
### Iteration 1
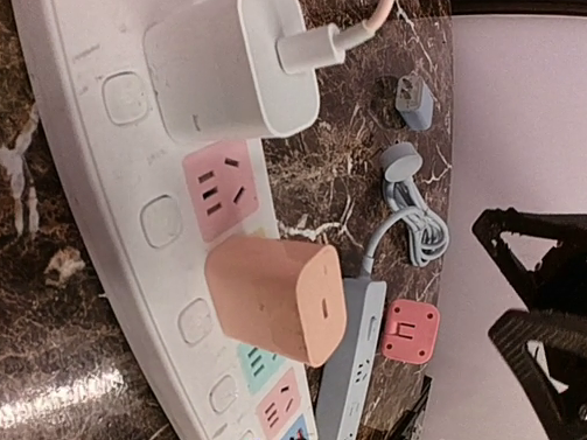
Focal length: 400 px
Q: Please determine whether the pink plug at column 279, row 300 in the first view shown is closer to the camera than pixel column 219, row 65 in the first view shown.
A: no

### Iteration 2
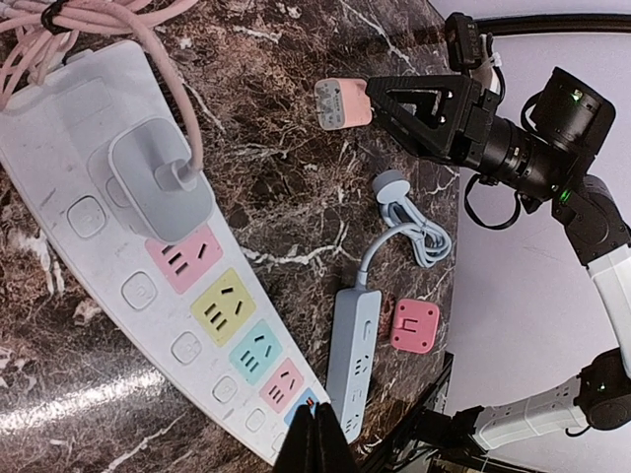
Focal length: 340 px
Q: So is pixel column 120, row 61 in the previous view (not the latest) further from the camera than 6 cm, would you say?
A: yes
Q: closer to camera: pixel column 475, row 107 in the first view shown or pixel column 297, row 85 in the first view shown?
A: pixel column 297, row 85 in the first view shown
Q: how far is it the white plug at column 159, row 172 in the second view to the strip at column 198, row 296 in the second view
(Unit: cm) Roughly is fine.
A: 8 cm
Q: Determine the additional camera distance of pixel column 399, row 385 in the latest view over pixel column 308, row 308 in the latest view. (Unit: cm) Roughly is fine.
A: 19 cm
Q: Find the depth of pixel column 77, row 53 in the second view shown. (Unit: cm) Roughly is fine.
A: 12 cm
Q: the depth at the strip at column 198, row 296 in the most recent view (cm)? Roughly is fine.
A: 17 cm
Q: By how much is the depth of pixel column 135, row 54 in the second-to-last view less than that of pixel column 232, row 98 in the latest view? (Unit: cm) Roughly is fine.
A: 9 cm
